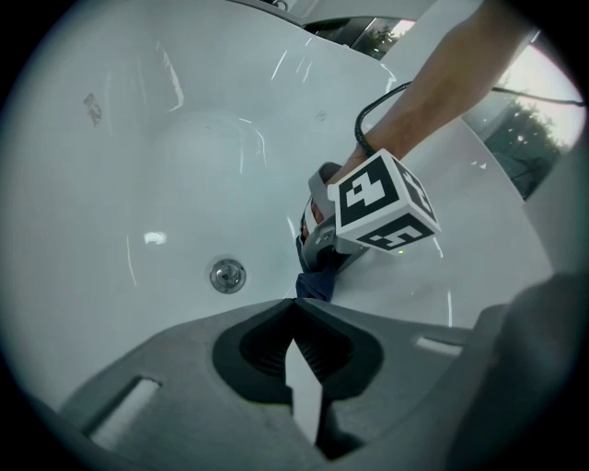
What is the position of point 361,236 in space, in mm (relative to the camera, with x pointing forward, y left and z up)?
(111, -56, -3)

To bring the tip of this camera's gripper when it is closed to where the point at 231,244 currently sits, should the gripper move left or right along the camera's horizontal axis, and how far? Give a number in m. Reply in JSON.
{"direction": "left", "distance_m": 0.141}

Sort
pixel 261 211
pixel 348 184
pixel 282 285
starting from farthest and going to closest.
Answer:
pixel 261 211 → pixel 282 285 → pixel 348 184

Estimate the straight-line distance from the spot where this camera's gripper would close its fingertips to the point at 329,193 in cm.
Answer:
10.7

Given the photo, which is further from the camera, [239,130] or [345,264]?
[239,130]

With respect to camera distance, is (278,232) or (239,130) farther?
(239,130)

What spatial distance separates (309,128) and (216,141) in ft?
1.020

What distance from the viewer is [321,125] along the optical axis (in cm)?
30.8

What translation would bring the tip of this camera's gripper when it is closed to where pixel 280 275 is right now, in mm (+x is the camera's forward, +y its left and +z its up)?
(180, 39, -38)

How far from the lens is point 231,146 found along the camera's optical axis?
396 millimetres

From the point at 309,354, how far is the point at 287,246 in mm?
243

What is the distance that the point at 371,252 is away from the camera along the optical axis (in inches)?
8.71

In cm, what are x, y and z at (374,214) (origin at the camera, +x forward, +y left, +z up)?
(9.1, -5.6, 1.3)

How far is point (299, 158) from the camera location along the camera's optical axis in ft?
1.167

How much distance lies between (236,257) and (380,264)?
0.891 ft

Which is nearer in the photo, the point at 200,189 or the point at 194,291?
the point at 194,291

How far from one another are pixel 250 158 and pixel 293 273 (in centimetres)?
36.9

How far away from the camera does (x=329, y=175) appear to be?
7.08 inches

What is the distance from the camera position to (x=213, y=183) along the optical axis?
31.5 cm

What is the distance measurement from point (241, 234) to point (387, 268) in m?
0.291

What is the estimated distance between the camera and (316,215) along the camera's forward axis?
176 mm

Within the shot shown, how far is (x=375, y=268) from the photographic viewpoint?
8.40 inches

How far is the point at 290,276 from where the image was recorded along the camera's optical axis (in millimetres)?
295

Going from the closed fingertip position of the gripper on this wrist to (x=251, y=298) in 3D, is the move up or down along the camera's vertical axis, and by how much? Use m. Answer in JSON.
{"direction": "down", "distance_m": 0.073}

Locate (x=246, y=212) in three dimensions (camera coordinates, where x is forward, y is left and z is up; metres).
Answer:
(0.318, 0.115, 0.048)

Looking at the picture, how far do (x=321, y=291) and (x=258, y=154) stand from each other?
44.8 cm

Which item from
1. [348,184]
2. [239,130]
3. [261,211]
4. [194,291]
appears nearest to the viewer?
[348,184]
